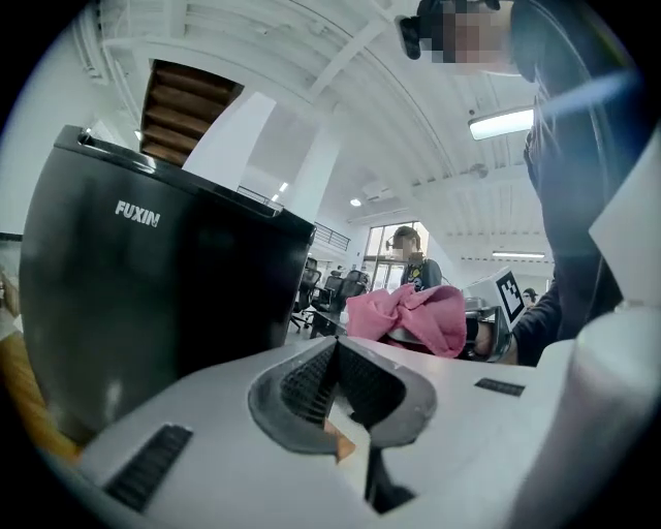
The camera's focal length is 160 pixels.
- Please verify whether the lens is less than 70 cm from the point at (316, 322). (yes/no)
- no
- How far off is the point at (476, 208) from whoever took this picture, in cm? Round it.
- I'd estimate 205 cm.
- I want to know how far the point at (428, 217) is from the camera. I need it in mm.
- Somewhere near 2632 mm.
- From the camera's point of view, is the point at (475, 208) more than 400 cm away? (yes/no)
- no
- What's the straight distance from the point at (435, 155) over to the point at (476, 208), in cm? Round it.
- I'd say 137 cm.
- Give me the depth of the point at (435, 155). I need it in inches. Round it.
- Close to 60 in.
